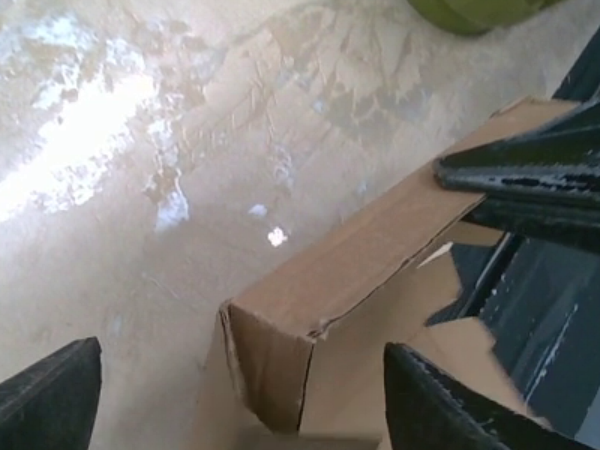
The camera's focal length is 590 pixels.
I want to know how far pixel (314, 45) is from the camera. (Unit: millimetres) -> Roughly 353 mm from the viewpoint.
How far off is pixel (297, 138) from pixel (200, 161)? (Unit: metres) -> Straight line: 0.062 m.
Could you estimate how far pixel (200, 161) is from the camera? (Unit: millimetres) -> I'd say 304 mm.
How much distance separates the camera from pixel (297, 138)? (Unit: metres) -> I'd estimate 0.335 m.
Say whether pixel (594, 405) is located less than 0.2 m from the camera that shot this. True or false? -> false
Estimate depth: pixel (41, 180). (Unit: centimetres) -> Its depth is about 26.3 cm.
